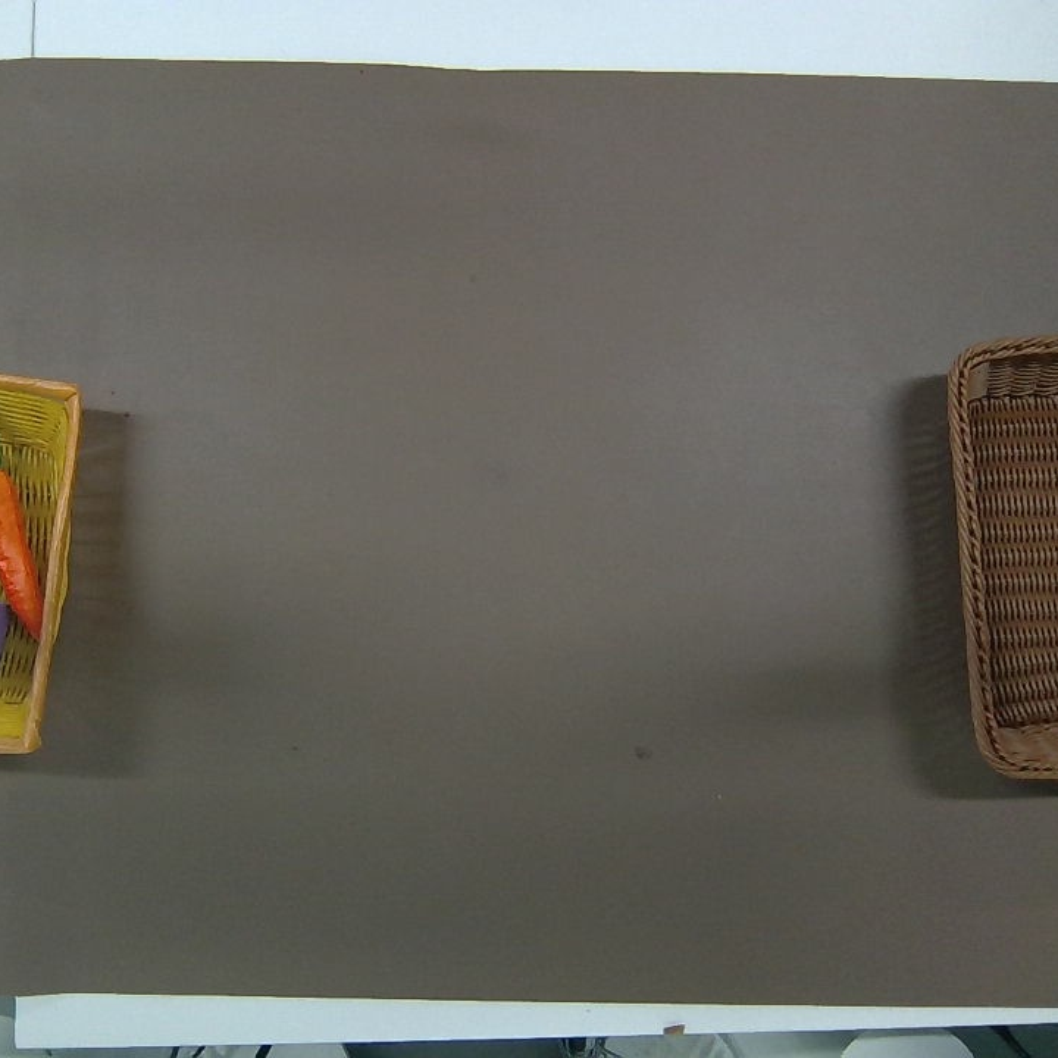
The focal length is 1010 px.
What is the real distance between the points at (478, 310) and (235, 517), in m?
0.274
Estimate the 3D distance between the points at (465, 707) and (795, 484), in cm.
33.8
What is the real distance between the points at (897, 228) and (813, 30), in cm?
19.3
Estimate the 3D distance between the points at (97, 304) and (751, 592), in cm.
61.3
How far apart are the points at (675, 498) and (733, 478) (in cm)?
5.3
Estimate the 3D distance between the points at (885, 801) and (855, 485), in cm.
26.5
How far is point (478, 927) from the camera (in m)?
0.823
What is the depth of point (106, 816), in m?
0.831
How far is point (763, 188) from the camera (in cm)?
88.2
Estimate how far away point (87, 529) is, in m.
0.847
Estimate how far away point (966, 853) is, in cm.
83.2
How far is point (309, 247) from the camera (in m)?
0.876
